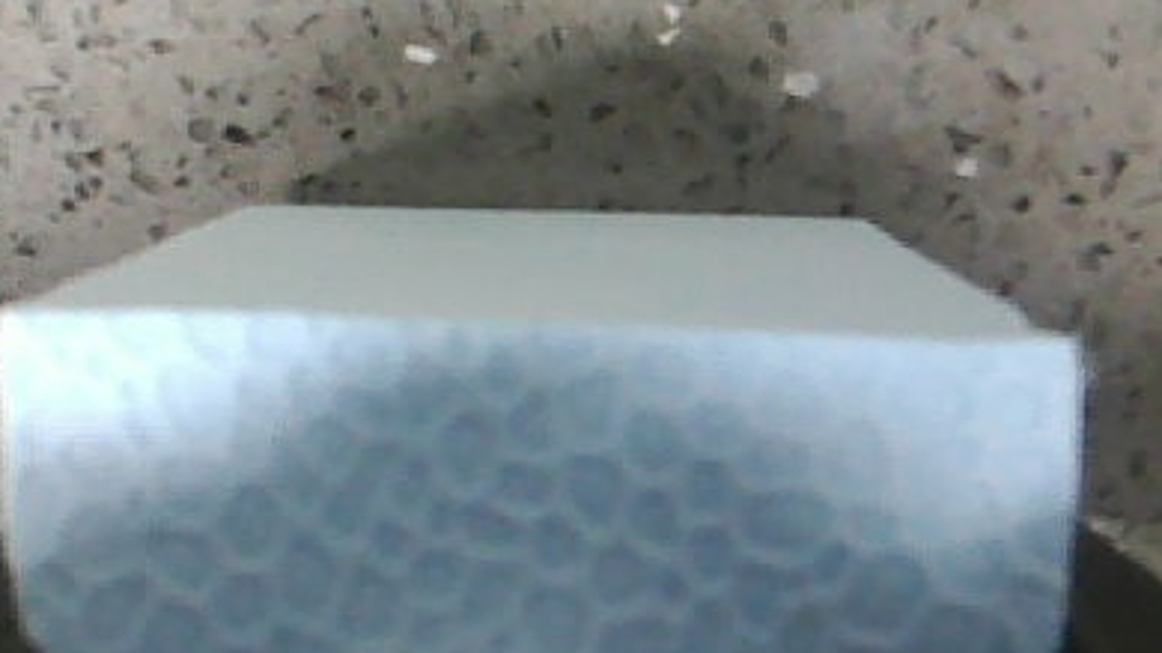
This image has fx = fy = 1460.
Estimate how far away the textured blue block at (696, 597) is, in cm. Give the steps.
Physical size: about 5.9 cm
Opposite edges: (22, 597), (1062, 597)
Apparent size = 1062 - 22 = 1040 px
Depth = focal length * physical size / apparent size = 1460 * 5.9 / 1040 = 8.3 cm
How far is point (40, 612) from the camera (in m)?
0.084
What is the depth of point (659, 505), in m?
0.082
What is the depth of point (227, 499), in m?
0.082
